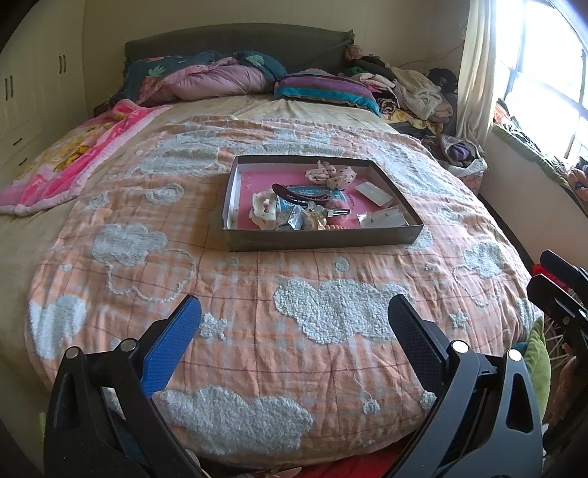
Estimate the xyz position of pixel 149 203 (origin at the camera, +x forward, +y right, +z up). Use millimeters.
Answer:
(353, -260, 63)

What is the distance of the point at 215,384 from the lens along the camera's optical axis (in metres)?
0.18

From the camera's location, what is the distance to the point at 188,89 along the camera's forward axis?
0.99 m

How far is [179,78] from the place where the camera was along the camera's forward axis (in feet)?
3.01

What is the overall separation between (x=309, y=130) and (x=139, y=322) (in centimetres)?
71.3

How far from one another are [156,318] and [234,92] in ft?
4.33

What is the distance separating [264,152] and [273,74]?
959 millimetres

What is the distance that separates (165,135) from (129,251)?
51.5 centimetres

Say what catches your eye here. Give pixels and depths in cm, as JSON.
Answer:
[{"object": "shallow box", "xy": [320, 242], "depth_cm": 30.9}, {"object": "jewelry", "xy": [294, 217], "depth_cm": 32.0}, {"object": "bed", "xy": [234, 303], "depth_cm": 24.6}]

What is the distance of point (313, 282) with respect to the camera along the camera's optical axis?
0.28 m

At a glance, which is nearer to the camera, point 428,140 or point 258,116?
point 258,116

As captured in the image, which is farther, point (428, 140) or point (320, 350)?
point (428, 140)

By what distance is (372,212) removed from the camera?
0.39 metres

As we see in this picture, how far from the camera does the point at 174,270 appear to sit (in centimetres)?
26.2

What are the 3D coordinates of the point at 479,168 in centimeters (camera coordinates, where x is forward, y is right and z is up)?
(113.3, 126.6, 46.9)

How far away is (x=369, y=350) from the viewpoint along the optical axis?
0.729 feet

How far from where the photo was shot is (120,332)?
0.19 meters

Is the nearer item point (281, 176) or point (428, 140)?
point (281, 176)
